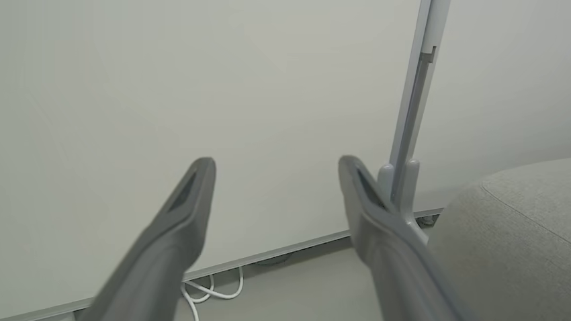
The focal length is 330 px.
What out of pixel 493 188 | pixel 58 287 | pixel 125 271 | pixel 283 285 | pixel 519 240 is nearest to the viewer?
pixel 125 271

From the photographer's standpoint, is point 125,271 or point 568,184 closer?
point 125,271

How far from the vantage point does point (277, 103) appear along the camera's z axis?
22.54 inches

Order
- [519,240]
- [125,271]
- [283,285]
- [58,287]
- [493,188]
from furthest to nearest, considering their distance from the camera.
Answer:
[283,285] → [58,287] → [493,188] → [519,240] → [125,271]

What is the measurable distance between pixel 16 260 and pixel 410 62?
0.774 m

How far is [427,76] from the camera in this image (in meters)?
0.690

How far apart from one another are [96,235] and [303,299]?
424 mm

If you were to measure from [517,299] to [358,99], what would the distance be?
40.2 centimetres

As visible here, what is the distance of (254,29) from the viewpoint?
0.501 m

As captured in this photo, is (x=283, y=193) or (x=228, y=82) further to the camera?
(x=283, y=193)

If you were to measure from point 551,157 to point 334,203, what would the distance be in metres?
0.809

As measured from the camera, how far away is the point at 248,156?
1.950ft

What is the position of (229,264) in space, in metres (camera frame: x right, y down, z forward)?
(-0.115, 0.215, 0.689)

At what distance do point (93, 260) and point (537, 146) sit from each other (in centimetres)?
117.7

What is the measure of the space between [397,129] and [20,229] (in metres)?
0.707

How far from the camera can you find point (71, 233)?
52.4 cm

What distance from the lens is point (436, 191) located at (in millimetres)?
883

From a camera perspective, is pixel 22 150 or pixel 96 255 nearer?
pixel 22 150

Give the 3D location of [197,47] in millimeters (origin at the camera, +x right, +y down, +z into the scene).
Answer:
(-129, -169, 479)

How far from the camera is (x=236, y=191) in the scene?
61.7cm

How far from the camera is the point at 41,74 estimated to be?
1.361ft

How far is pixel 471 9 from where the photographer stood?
653 millimetres

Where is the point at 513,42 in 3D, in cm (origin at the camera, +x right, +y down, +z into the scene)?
(53.4, -27.6, 73.9)
